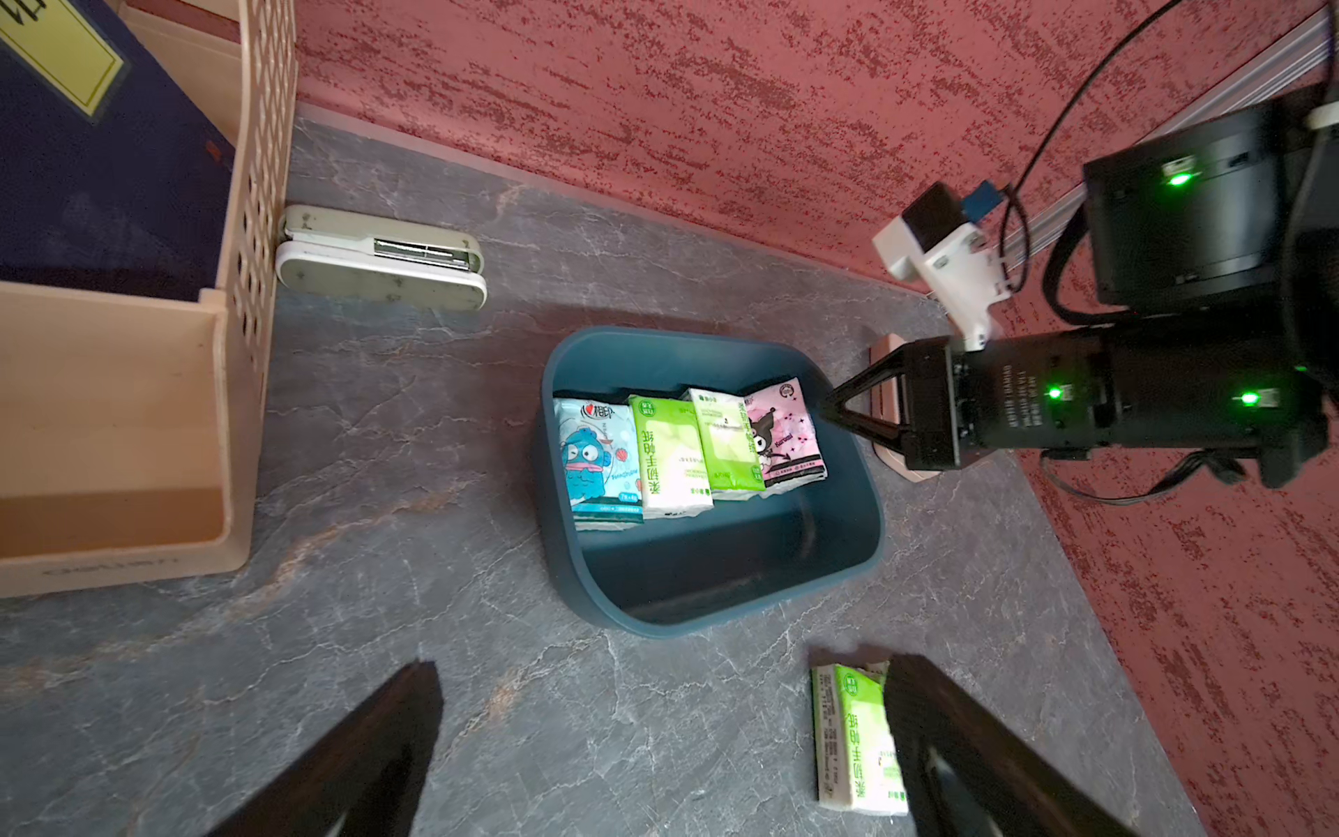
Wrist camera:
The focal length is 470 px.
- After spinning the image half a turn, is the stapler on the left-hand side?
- no
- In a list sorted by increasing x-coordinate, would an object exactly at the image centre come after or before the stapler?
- after
